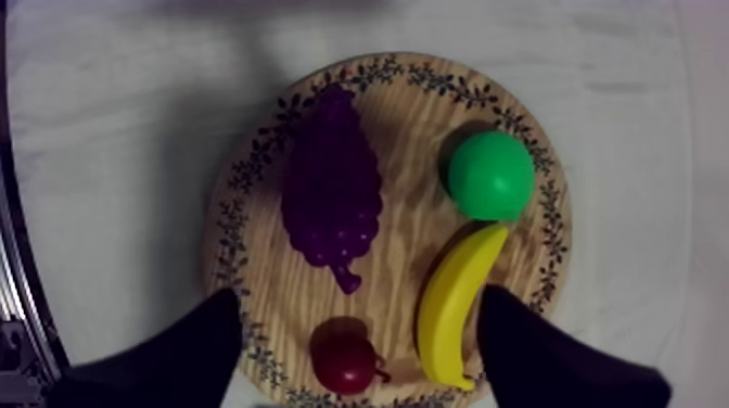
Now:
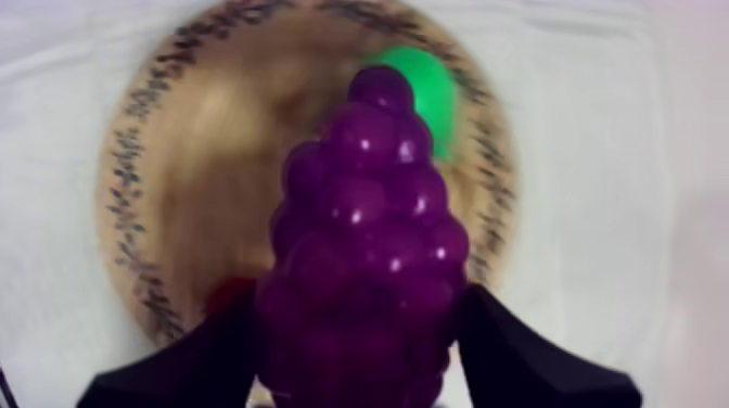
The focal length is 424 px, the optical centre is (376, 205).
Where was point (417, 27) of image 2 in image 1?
[497, 100]
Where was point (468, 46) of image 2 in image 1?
[538, 114]
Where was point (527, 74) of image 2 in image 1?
[585, 137]
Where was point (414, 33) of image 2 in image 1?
[498, 108]
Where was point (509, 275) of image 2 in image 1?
[556, 312]
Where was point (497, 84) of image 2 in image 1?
[559, 148]
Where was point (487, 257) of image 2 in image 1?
[541, 300]
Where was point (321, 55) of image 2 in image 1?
[413, 130]
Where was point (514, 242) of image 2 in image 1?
[563, 285]
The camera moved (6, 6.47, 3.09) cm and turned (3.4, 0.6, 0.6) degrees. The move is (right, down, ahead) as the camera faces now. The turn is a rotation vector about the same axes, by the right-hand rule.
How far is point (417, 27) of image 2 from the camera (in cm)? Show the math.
Match in image 1: (497, 100)
Lens distortion: too large to triangulate
Depth ≈ 28.3 cm
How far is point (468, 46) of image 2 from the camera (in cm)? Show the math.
Match in image 1: (538, 114)
Lens distortion: too large to triangulate
Depth ≈ 30.1 cm
